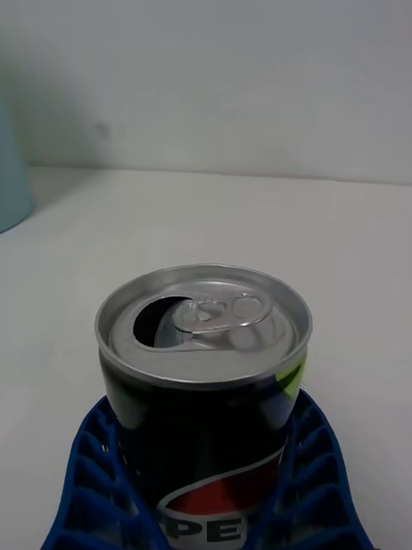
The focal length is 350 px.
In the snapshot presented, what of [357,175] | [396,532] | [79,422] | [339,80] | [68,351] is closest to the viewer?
[396,532]

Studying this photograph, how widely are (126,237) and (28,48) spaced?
0.26 metres

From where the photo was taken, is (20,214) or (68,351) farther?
(20,214)

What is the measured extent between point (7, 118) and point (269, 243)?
27.0cm

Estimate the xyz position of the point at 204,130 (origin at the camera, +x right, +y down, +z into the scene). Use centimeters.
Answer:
(-0.2, -17.5, 42.5)

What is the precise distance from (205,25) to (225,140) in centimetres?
11.9

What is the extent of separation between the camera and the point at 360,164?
16.74 inches

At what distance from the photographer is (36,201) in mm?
385

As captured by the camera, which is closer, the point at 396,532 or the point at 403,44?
the point at 396,532

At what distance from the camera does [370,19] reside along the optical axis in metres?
0.34

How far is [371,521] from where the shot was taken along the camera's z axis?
0.14 metres

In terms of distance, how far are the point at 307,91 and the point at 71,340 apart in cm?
35.5

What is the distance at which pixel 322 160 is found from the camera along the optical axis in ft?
1.41

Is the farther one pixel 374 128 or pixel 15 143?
pixel 374 128

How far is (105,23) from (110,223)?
0.719 ft

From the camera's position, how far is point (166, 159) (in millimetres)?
452

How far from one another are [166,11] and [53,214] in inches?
9.44

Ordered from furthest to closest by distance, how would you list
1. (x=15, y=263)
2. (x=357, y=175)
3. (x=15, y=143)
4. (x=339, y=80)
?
1. (x=357, y=175)
2. (x=339, y=80)
3. (x=15, y=143)
4. (x=15, y=263)

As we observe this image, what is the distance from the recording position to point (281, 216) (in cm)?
36.0

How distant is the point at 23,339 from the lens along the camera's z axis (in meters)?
0.22

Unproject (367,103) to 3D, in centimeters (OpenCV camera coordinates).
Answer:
(17.9, -18.9, 38.6)

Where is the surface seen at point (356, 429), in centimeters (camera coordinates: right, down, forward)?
(7.5, 7.7, 17.3)

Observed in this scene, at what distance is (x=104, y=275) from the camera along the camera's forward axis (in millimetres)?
276
